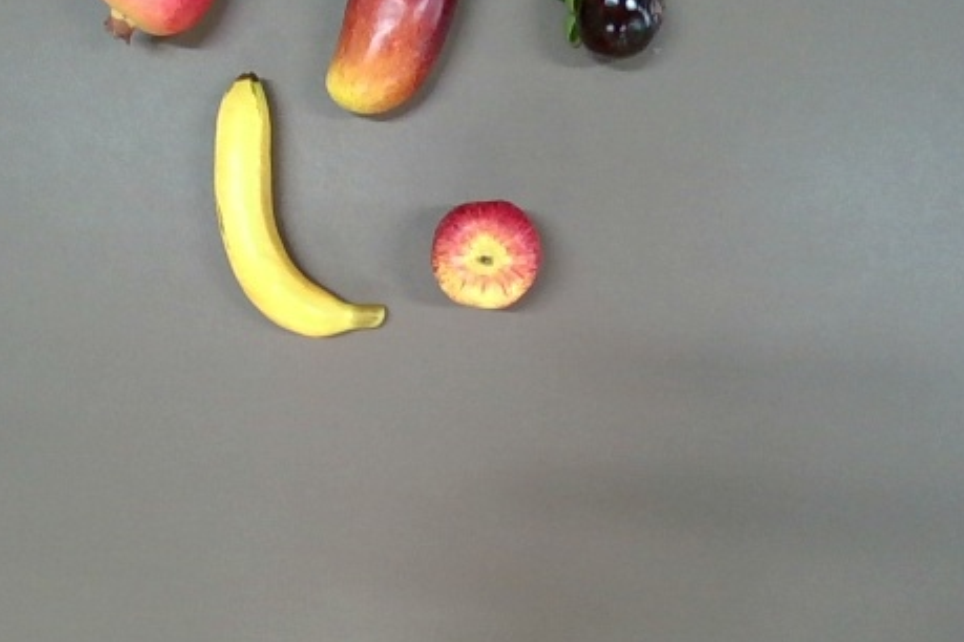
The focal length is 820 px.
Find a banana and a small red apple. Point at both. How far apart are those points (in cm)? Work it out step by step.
Banana: pixel (299, 305), depth ≈ 57.5 cm
Small red apple: pixel (484, 248), depth ≈ 53.2 cm
Difference in the image plane ≈ 13.2 cm
Depth difference = 57.5 − 53.2 = 4.3 cm
Straight-line distance = √(difference in the image plane² + depth difference²) = √(13.2² + 4.3²) = 13.9 cm
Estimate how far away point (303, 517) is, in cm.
64.4
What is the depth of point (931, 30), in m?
0.551
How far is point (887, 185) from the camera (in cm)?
57.4
